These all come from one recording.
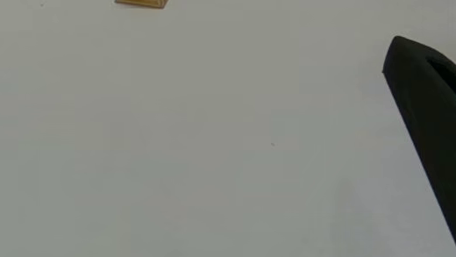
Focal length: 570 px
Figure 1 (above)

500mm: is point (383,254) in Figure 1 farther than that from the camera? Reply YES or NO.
NO
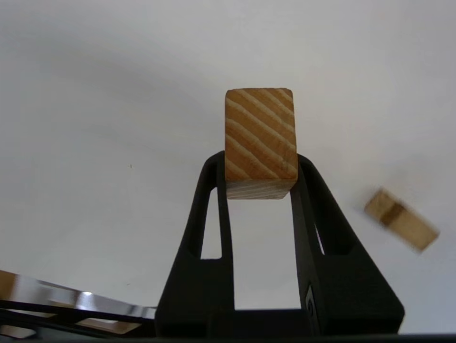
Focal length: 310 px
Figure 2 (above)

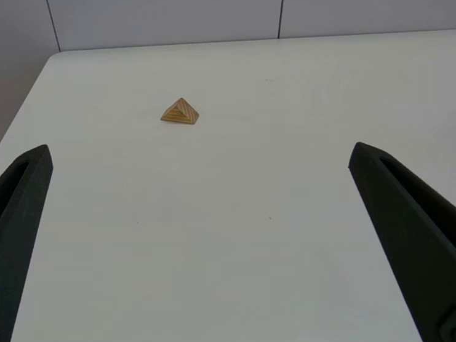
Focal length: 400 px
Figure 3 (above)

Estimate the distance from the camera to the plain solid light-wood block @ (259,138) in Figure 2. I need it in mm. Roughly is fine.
about 108mm
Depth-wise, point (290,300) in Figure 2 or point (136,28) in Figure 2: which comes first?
point (136,28) in Figure 2
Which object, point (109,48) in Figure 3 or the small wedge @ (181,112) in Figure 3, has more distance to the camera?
point (109,48) in Figure 3
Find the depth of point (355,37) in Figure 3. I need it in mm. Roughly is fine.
about 736mm
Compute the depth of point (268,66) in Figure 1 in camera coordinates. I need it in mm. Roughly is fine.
about 453mm
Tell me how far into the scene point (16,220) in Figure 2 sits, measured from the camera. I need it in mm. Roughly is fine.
about 306mm
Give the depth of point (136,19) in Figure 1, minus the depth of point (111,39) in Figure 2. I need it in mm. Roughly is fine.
236mm
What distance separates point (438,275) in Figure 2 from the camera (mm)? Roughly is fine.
about 396mm
